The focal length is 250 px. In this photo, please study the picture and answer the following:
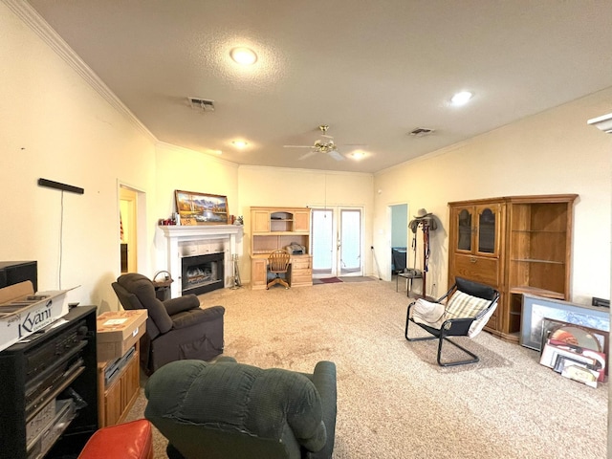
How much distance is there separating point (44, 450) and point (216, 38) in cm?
274

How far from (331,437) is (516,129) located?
4.33 m

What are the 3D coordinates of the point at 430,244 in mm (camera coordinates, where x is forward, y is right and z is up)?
(5074, 2565, -305)

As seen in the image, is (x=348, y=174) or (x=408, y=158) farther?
(x=348, y=174)

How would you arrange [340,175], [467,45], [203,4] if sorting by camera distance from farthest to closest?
1. [340,175]
2. [467,45]
3. [203,4]

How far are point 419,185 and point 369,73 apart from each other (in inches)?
142

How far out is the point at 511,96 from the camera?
275 cm

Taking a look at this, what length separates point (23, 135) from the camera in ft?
5.44

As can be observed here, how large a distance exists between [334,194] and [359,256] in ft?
6.48

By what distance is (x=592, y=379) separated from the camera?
7.74 ft

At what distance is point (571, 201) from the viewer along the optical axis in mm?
2896

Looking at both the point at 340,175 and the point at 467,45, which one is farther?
the point at 340,175

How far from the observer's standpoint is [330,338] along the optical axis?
10.7ft

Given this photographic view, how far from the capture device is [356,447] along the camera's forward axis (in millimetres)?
1716

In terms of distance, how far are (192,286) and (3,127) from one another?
164 inches

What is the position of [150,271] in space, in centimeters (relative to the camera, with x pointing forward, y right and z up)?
(422, -266, -71)

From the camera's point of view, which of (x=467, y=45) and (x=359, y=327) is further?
(x=359, y=327)

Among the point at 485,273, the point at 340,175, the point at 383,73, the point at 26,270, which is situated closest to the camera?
the point at 26,270

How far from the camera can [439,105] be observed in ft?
9.81

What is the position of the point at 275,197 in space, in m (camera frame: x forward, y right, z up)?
(6.49, -0.79, 0.84)

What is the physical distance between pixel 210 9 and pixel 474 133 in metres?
4.02

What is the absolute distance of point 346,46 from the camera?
202 cm

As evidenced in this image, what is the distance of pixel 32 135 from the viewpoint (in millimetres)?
1732
